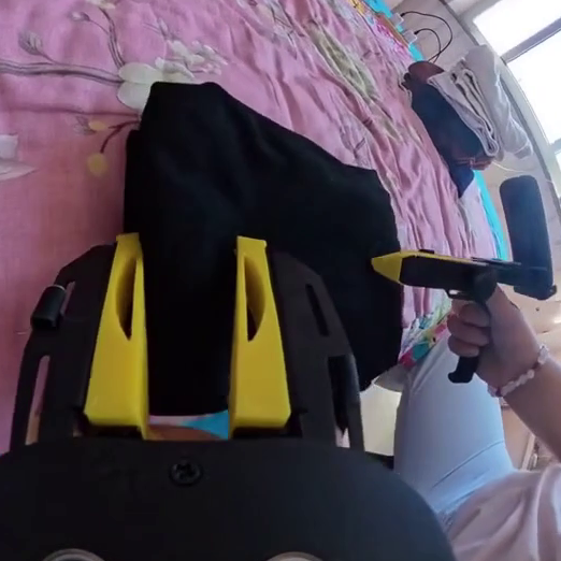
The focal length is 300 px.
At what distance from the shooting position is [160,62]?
21.0 centimetres

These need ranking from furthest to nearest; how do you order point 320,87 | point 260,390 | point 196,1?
point 320,87, point 196,1, point 260,390

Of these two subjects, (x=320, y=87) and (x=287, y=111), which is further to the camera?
(x=320, y=87)

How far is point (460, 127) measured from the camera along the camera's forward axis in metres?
0.72

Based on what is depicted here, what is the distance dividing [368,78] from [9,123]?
683 mm

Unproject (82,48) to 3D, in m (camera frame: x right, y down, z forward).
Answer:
(-0.150, -0.187, 0.159)

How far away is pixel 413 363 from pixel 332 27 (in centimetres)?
78.0

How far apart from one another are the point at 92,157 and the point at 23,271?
3.65 inches

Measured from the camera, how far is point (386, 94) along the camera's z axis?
2.032 ft

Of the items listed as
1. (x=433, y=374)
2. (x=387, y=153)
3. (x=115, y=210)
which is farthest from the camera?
(x=433, y=374)

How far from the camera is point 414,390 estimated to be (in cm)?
61.8

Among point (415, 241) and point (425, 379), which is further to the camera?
point (425, 379)

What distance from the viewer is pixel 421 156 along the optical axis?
23.79 inches

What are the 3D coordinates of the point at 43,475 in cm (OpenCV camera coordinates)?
(-4.1, 4.0, 3.9)

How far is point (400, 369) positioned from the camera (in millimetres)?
686

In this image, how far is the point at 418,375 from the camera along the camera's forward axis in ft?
2.09

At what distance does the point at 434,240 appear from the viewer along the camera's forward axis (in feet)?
1.83

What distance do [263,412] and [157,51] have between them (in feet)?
0.97

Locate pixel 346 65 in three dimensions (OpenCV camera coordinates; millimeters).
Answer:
(164, -432, 533)

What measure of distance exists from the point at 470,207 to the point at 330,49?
66.1cm

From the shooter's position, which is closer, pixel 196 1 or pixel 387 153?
pixel 196 1

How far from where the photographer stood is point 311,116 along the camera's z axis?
375 mm

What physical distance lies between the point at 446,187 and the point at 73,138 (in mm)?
818
